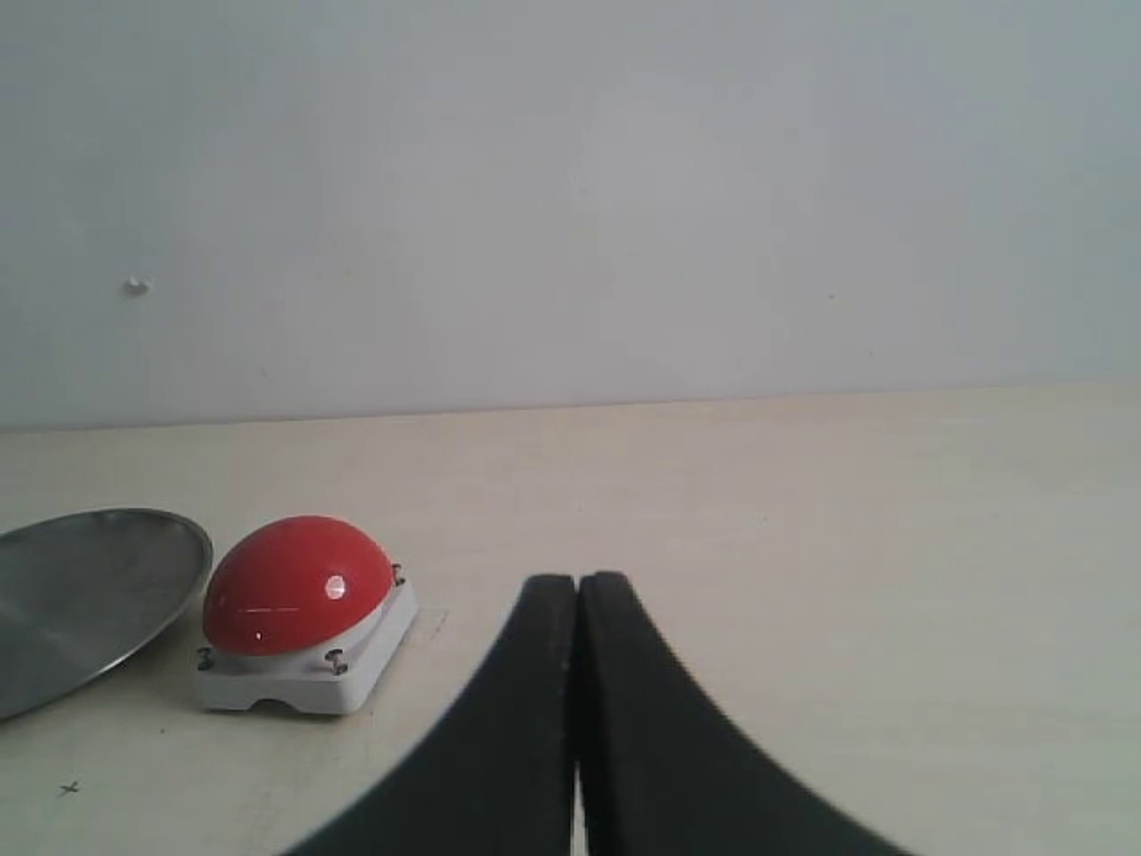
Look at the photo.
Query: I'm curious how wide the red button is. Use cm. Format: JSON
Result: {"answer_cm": 10.2}
